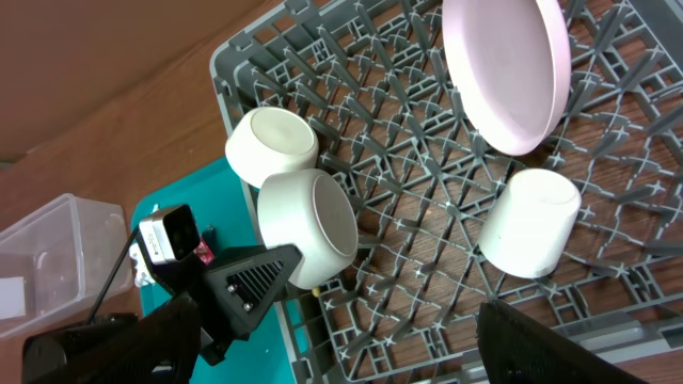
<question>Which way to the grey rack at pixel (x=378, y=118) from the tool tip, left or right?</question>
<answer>right</answer>
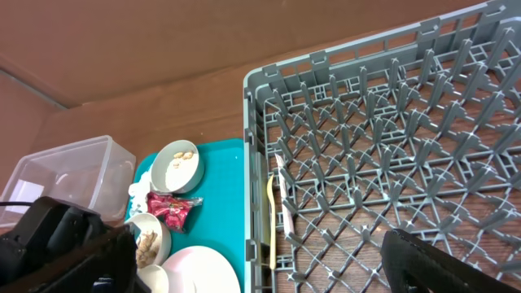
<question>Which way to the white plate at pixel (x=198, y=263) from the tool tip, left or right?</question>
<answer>left</answer>
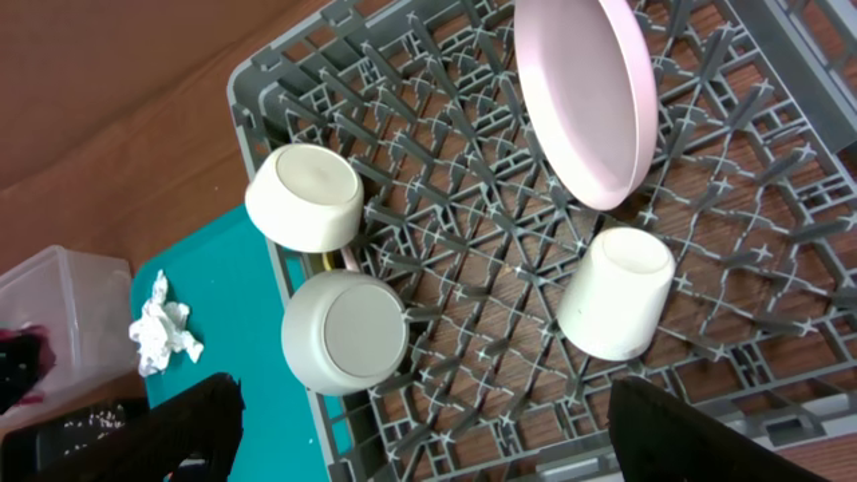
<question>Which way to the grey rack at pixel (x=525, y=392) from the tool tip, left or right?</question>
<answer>right</answer>
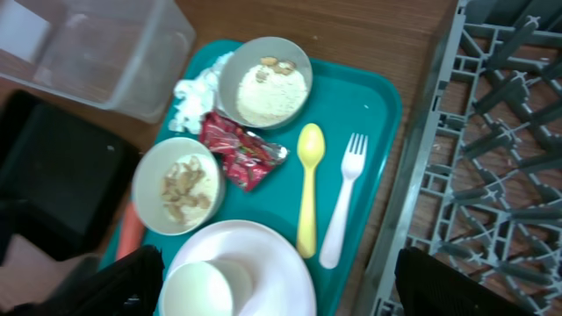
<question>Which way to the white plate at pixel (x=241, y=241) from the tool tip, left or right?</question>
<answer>left</answer>
